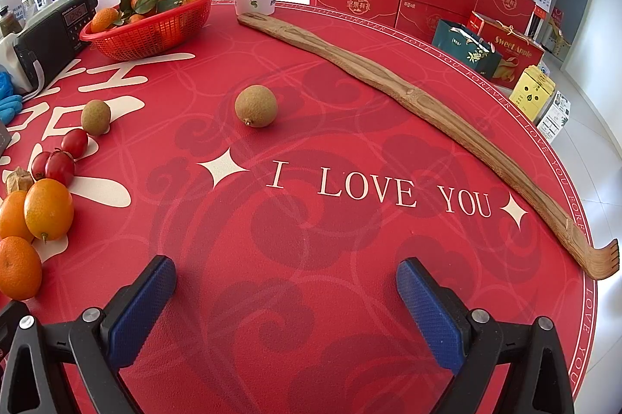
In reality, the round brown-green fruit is 2.7 cm wide.
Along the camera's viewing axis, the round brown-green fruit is 15.0 cm out.
